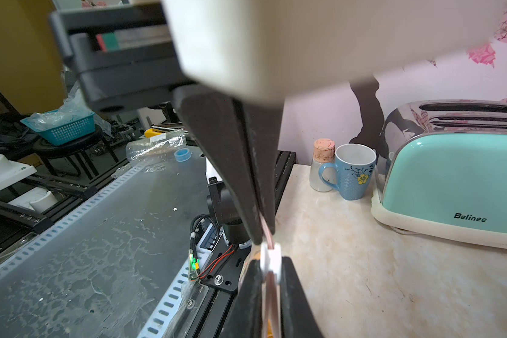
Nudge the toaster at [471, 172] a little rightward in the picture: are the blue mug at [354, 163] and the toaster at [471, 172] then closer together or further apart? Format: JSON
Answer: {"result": "further apart"}
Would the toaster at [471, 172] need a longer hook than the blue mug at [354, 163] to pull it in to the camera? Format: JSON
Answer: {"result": "no"}
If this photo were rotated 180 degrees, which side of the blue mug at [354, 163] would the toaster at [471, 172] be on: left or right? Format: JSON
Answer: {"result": "left"}
